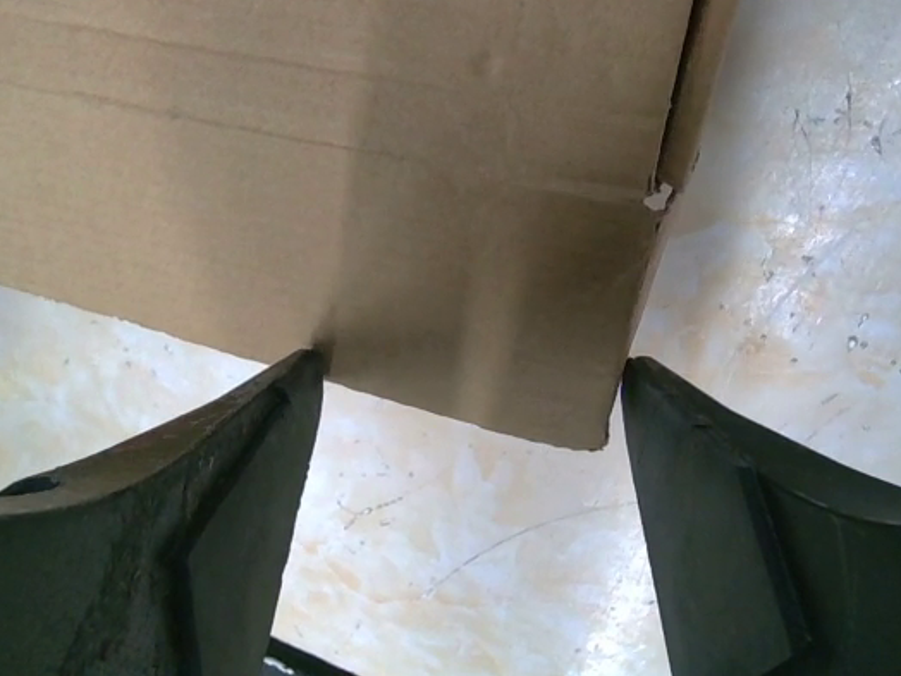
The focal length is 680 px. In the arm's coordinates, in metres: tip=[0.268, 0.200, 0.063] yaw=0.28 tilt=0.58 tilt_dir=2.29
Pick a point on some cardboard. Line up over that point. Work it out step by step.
Cardboard: at (265, 112)
Where the gripper would land: (464, 373)
Offset right in the picture ≈ -0.035 m
Offset up in the picture ≈ 0.057 m
Picture right, in the arm's axes = (cos(yaw), sin(yaw)) = (cos(0.28), sin(0.28)) = (0.961, 0.276)
Picture up, in the arm's axes = (-sin(yaw), cos(yaw)) = (-0.276, 0.961)
Move = offset right × picture right + offset up × picture up = -0.035 × (0.961, 0.276) + 0.057 × (-0.276, 0.961) = (-0.049, 0.045) m
New position = tip + move = (0.268, 0.200) + (-0.049, 0.045) = (0.219, 0.245) m
Distance to move = √((-0.049)² + 0.045²) = 0.067 m
Lined up before moving (within 0.02 m)? 0.067 ≥ 0.02, so no
